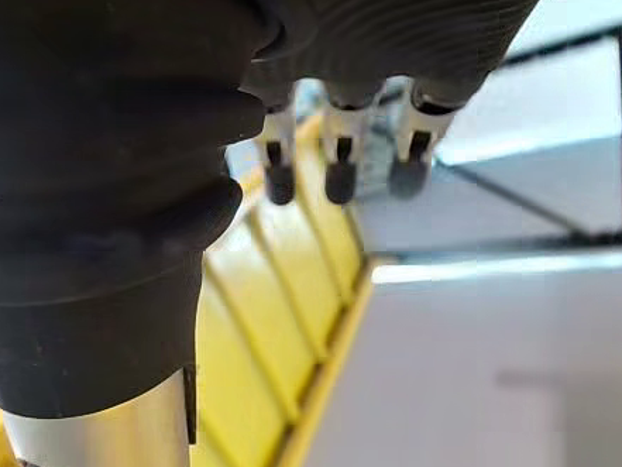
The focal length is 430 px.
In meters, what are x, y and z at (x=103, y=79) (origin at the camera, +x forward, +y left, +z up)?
(0.049, 0.024, 0.018)

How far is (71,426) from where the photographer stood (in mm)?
72

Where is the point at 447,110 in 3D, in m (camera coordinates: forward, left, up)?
(0.143, -0.044, 0.040)

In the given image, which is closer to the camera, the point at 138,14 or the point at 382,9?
the point at 138,14

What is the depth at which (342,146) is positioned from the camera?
0.167 metres

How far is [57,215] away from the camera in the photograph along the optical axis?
5.4 cm

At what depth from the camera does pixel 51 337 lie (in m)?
0.064

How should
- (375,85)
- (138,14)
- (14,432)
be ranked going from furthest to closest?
(375,85) > (14,432) > (138,14)

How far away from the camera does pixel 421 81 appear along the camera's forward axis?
12.0 centimetres

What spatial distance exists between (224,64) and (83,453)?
0.073 meters

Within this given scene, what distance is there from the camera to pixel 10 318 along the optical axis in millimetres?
61

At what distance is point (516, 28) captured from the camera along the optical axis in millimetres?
97

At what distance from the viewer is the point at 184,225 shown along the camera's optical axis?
0.064 meters

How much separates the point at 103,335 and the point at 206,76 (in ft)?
0.142

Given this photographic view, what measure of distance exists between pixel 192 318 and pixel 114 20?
0.053m

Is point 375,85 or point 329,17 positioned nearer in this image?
point 329,17

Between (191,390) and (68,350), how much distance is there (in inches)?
1.23

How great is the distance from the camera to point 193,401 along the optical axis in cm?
9.7

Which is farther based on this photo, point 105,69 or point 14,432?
point 14,432

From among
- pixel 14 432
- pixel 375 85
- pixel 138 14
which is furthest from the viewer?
pixel 375 85

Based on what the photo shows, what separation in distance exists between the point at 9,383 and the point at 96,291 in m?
0.028

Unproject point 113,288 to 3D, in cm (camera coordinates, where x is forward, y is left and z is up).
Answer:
(5.9, 2.8, -0.8)
